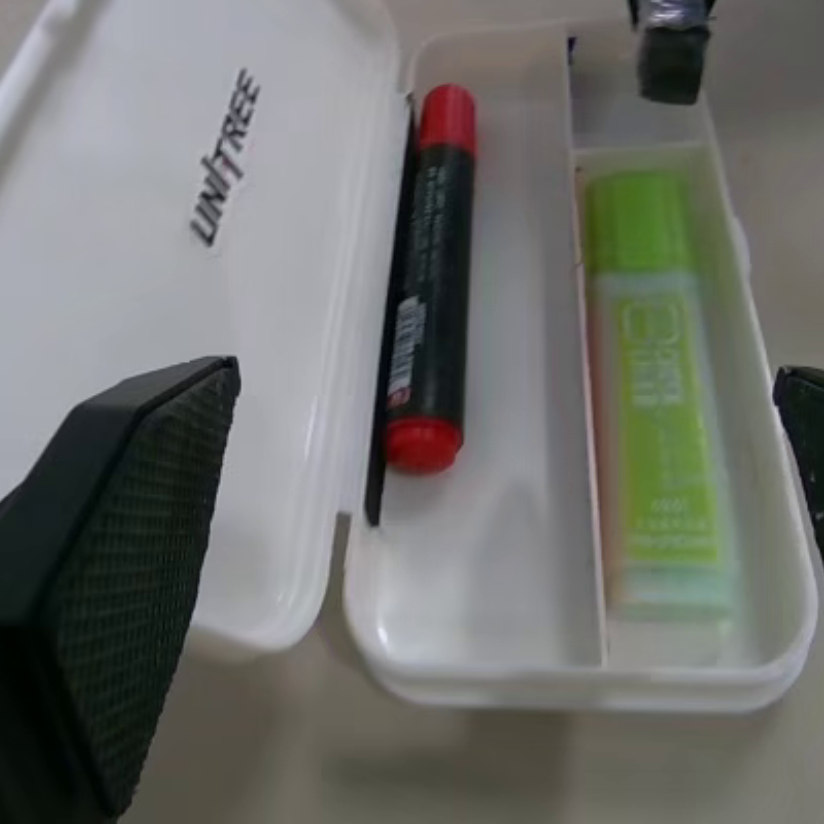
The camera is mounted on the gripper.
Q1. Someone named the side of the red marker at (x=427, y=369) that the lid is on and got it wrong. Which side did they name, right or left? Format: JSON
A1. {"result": "right"}

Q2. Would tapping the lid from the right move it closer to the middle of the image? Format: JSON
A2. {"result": "no"}

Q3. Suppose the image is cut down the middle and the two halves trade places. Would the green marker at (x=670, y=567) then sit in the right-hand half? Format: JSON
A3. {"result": "no"}

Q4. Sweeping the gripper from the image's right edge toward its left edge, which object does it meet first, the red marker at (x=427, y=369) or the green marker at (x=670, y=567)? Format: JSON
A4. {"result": "the green marker"}

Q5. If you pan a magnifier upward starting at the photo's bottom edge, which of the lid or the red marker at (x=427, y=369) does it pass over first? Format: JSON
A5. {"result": "the red marker"}

